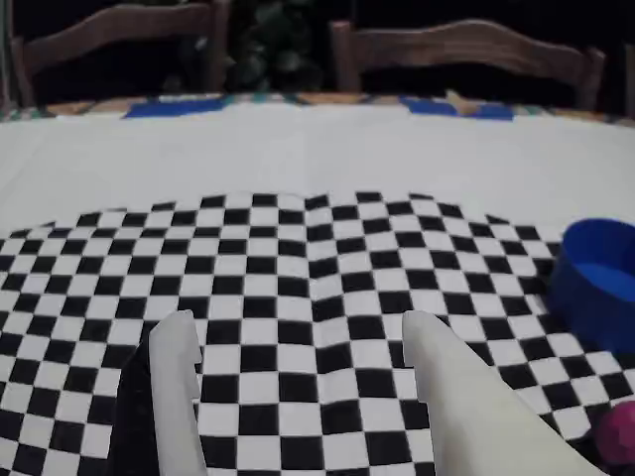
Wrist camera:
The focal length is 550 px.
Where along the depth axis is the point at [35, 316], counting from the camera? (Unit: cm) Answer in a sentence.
The camera is separated from the point at [35, 316] by 28.4 cm.
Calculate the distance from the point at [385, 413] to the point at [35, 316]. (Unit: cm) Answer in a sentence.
Measured point to point, the point at [385, 413] and the point at [35, 316] are 22.3 cm apart.
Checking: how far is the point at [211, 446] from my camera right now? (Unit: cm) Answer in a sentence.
From the viewpoint of this photo, the point at [211, 446] is 22.9 cm away.
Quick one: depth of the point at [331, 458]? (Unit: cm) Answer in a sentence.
The estimated depth of the point at [331, 458] from the camera is 23.0 cm.
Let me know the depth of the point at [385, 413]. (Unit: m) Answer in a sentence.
The point at [385, 413] has a depth from the camera of 0.253 m.
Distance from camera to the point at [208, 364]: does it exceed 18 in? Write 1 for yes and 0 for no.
0
